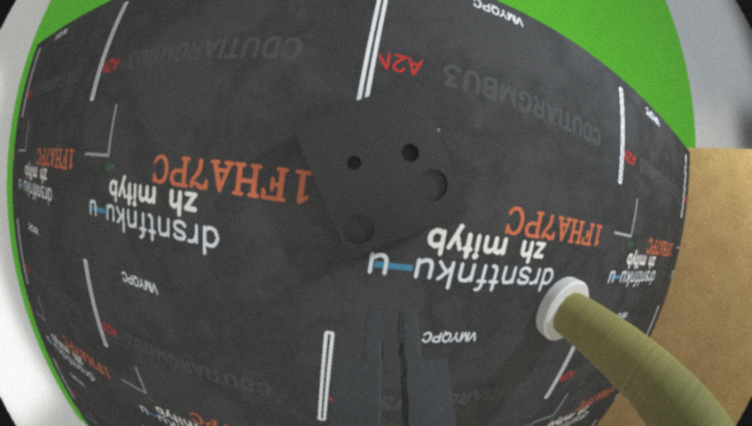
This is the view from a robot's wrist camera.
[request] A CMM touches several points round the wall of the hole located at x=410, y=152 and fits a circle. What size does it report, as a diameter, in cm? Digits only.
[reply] 1.5
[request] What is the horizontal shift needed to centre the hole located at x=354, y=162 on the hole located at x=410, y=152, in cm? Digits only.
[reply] 4.6
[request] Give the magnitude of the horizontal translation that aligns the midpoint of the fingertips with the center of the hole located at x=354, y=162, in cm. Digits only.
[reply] 9.1
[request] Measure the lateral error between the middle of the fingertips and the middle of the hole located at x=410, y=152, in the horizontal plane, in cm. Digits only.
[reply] 10.2
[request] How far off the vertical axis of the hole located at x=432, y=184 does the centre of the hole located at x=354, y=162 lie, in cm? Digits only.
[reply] 6.7
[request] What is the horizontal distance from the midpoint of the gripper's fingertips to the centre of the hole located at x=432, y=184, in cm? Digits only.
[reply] 8.6
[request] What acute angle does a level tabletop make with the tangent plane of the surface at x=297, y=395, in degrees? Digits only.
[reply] 0
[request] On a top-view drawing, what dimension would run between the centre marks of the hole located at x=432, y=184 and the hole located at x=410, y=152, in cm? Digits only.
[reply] 3.2
